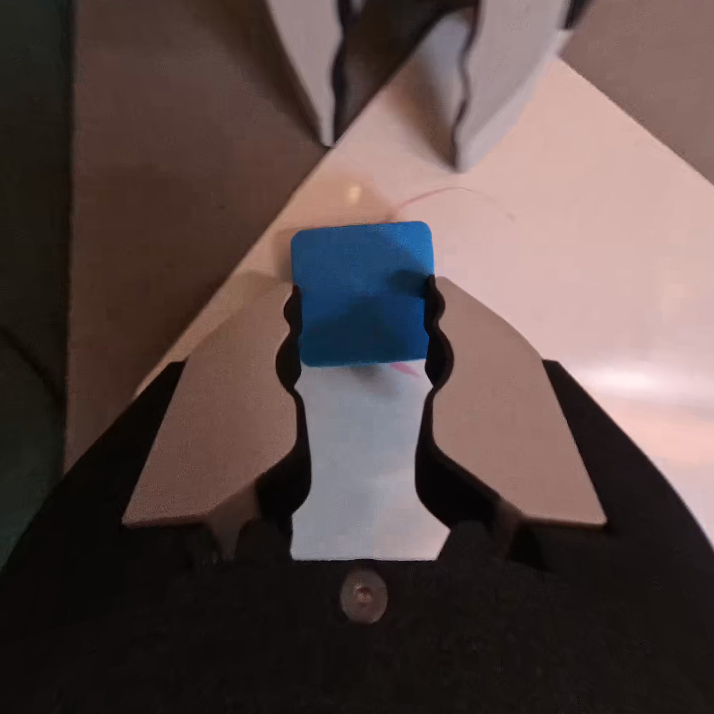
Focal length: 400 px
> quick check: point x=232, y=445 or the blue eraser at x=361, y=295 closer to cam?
point x=232, y=445
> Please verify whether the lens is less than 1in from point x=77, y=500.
no
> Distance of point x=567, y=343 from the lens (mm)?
155mm
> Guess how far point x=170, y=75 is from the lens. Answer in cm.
15.5cm
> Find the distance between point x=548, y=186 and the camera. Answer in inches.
5.8in
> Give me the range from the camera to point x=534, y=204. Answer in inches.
5.9in
